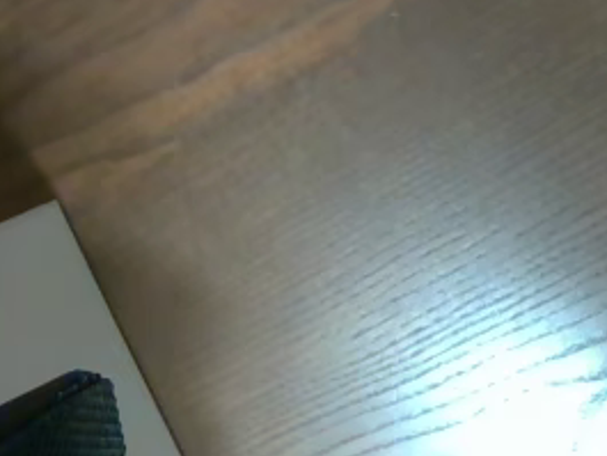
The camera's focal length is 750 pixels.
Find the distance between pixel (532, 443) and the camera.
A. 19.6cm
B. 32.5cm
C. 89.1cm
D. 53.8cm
B. 32.5cm
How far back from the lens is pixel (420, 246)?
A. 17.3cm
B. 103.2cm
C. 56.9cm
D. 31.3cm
D. 31.3cm
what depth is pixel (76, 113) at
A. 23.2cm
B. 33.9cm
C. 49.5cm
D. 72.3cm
B. 33.9cm
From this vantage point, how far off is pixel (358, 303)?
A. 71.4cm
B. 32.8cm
B. 32.8cm
